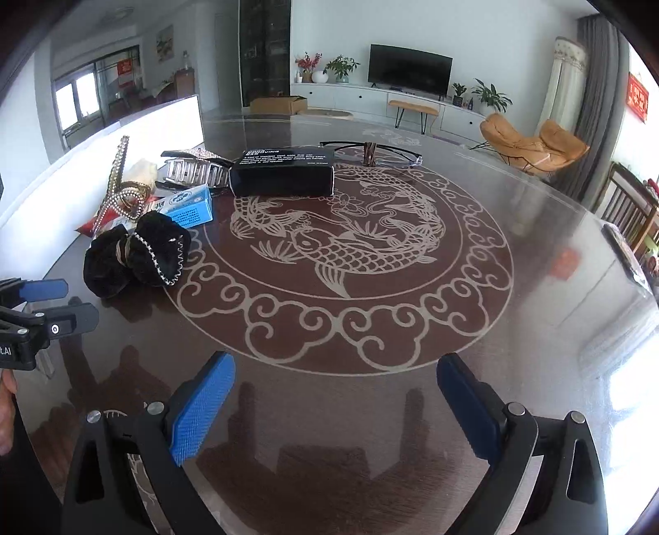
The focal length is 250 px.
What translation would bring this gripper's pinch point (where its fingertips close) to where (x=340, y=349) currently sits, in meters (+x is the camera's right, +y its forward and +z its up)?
(0.002, 0.007, 0.000)

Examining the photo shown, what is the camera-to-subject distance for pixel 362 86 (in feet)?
6.949

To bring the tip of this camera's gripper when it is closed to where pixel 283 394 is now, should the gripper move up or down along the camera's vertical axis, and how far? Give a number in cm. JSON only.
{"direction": "down", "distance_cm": 2.0}

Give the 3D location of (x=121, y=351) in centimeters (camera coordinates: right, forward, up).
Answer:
(-14.2, 12.1, -4.6)

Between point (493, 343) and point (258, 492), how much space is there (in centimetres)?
16.0

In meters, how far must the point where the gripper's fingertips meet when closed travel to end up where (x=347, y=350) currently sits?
0.009

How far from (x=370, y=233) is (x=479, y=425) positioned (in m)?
0.165

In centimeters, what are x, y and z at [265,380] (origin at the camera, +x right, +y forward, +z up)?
(-3.6, 12.2, -5.1)

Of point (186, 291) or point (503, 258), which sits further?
point (503, 258)

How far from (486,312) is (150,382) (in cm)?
22.2

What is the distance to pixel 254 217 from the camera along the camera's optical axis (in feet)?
0.697

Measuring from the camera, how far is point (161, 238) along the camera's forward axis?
14.8 cm

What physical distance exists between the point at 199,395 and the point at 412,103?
2794mm

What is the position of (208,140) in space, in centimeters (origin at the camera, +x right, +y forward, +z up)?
(-24.0, 38.9, 27.2)

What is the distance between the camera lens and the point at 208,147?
1.177ft

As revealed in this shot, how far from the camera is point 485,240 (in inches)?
8.24

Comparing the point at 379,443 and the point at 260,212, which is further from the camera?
the point at 260,212

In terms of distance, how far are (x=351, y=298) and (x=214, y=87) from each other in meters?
4.862

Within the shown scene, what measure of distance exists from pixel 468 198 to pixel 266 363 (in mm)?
278

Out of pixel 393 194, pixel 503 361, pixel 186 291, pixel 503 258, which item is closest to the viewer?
pixel 503 361

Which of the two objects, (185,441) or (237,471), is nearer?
(185,441)

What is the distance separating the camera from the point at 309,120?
464 mm

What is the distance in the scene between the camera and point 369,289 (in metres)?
0.164

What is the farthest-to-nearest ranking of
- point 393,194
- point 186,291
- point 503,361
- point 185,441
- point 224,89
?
point 224,89, point 393,194, point 186,291, point 503,361, point 185,441

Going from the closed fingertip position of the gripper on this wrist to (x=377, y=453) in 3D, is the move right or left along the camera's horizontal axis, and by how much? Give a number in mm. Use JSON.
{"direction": "right", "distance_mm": 20}

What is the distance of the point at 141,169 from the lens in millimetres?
205

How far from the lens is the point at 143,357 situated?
121 mm
